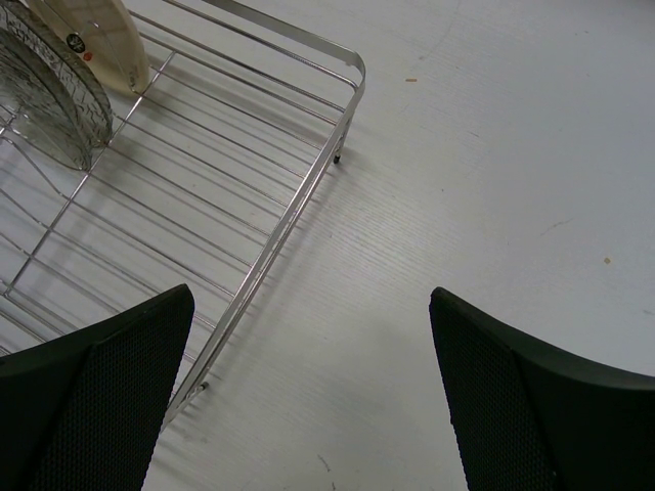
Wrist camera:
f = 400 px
**Question:** which is nearer, the tan round plate at (97,36) or pixel (140,447)
**Answer:** pixel (140,447)

**Question:** So how far is pixel (146,14) from the tan round plate at (97,36)?
**Answer:** 10.2 centimetres

**Question:** Which would the camera see as farther away: pixel (333,442) or pixel (453,54)?
**Answer:** pixel (453,54)

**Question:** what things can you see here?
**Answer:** a metal wire dish rack holding a tan plate and smoky see-through dishware, on a table, with two black gripper fingers at the edge.

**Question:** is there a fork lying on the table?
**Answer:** no, there isn't one

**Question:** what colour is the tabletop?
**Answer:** white or light grey

